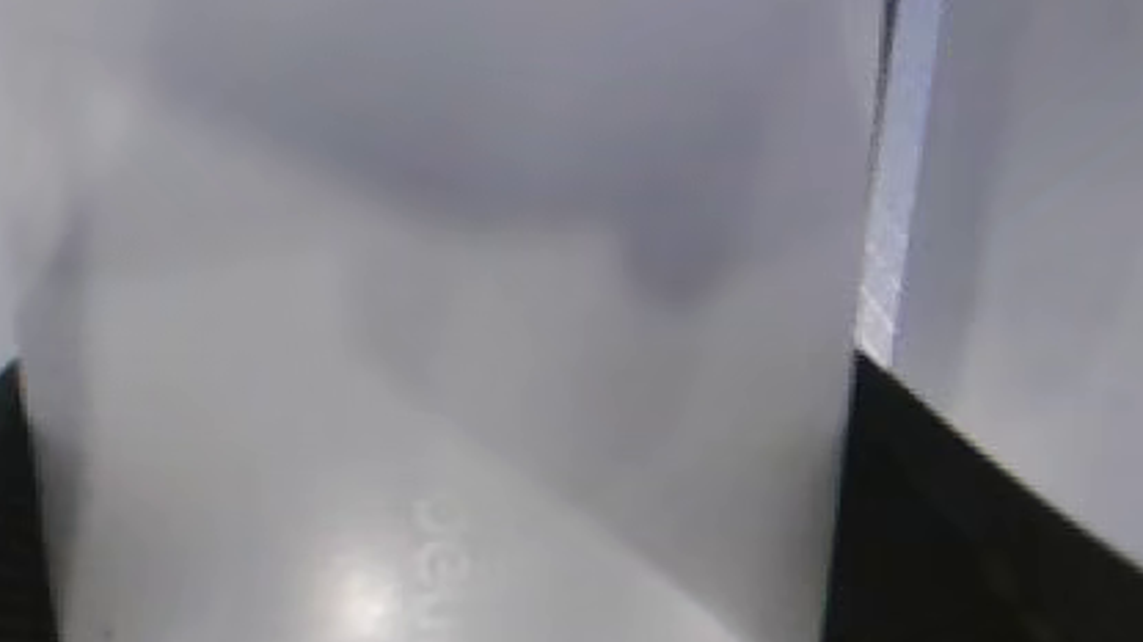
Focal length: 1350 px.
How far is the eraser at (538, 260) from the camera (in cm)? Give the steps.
Real span: about 5.8 cm
Edges: (20, 260), (860, 260)
Apparent span = 860 - 20 = 840 px
Depth = focal length * real span / apparent span = 1350 * 5.8 / 840 = 9.3 cm
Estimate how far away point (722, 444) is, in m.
0.098
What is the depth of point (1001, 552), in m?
0.084
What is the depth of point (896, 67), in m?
0.140
